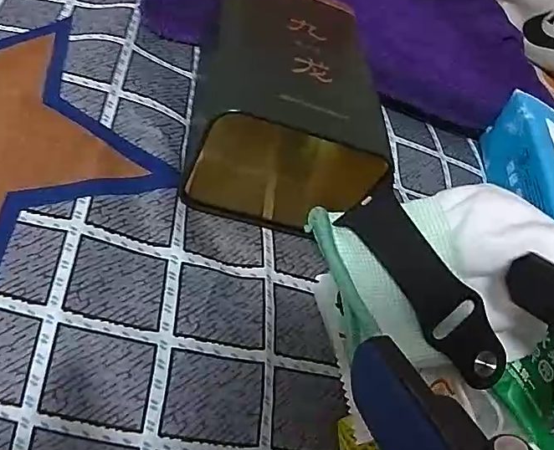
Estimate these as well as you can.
greater camera distance (the grey Nike bag at (x=552, y=10), the spot at (x=326, y=284)):
The grey Nike bag at (x=552, y=10).
viewer distance to the dark green tin at (x=284, y=94):
19.8 cm.
camera depth of the spot at (x=47, y=69):
22.9 cm.
farther of the spot at (x=34, y=150) and the folded purple towel at (x=368, y=10):
The folded purple towel at (x=368, y=10).
